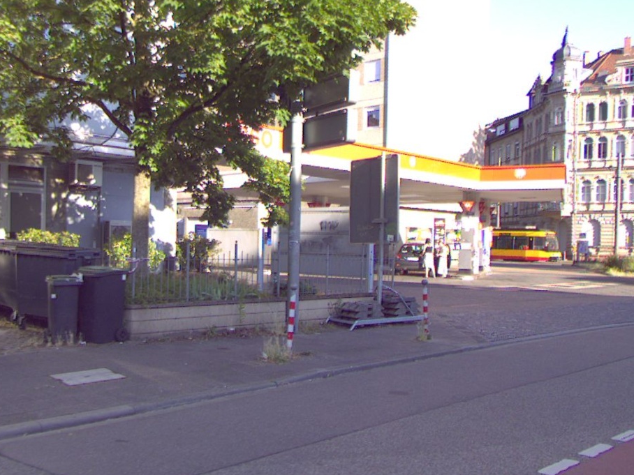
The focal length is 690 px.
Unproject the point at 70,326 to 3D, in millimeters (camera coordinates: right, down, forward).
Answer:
(-3416, 1189, 9212)

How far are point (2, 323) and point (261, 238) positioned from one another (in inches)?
286

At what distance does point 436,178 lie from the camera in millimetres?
27397

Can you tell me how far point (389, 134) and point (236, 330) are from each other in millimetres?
34082

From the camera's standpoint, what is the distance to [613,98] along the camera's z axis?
7664 centimetres

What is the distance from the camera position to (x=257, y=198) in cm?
1482

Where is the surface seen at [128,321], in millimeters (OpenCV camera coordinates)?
(-2747, 1196, 9865)

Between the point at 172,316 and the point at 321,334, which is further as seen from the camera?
the point at 321,334

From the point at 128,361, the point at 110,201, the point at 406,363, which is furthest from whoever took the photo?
the point at 110,201

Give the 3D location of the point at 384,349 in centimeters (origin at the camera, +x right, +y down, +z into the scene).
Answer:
(94, 157, 1040)

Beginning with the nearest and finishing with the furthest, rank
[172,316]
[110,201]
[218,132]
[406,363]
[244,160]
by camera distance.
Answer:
1. [406,363]
2. [172,316]
3. [244,160]
4. [218,132]
5. [110,201]

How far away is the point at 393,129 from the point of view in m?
43.9

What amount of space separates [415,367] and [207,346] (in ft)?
9.19

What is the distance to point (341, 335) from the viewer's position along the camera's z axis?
37.7ft

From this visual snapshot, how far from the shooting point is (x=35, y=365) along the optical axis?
25.5 feet

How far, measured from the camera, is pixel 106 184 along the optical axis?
17.1m

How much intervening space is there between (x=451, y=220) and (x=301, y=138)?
39466mm

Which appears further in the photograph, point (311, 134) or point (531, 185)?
point (531, 185)

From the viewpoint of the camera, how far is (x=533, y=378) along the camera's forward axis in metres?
8.83

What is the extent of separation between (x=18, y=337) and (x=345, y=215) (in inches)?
301

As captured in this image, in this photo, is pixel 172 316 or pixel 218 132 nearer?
pixel 172 316

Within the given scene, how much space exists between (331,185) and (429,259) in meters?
5.07

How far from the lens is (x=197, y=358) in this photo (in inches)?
350
